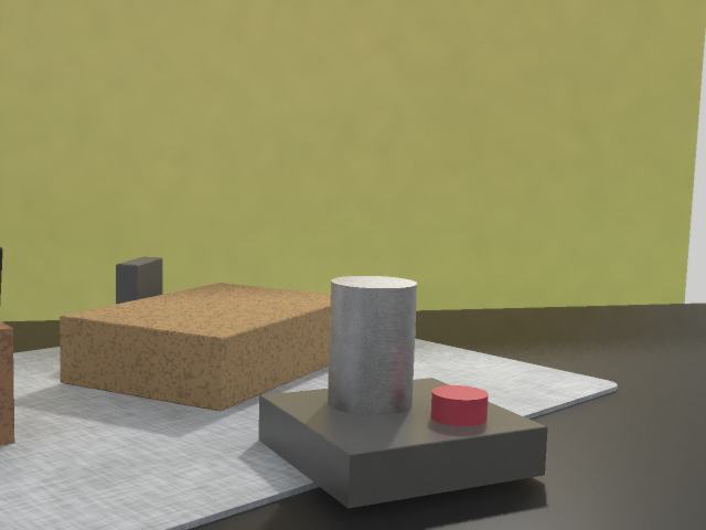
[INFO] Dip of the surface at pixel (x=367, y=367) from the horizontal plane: 90°
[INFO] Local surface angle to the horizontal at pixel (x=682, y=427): 0°
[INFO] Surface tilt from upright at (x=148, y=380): 0°
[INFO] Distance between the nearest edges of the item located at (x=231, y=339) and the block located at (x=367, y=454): 6 cm
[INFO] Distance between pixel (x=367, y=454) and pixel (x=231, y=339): 17 cm
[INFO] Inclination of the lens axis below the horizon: 7°
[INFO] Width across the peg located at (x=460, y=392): 3 cm
